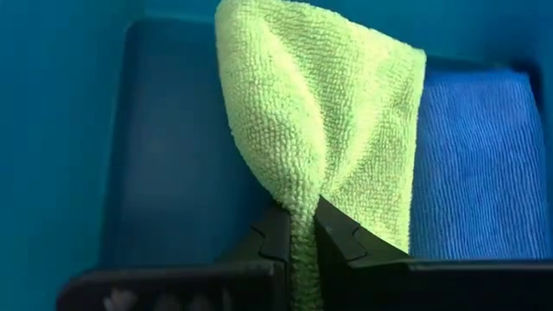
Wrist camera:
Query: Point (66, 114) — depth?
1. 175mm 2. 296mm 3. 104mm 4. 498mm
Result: 3
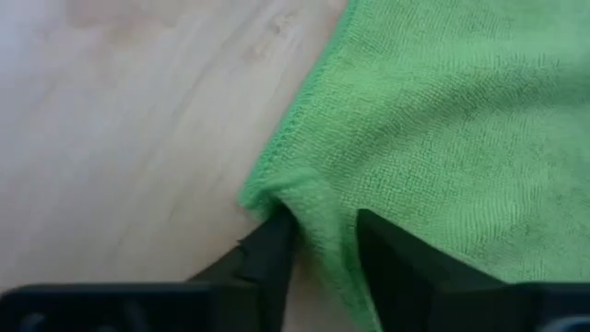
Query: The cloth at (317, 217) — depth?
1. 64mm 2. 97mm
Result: 2
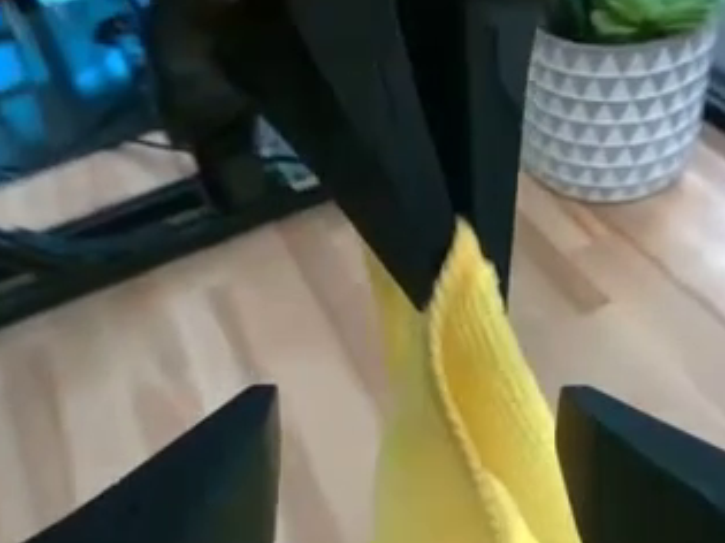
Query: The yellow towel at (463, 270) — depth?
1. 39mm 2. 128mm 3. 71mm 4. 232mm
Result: 2
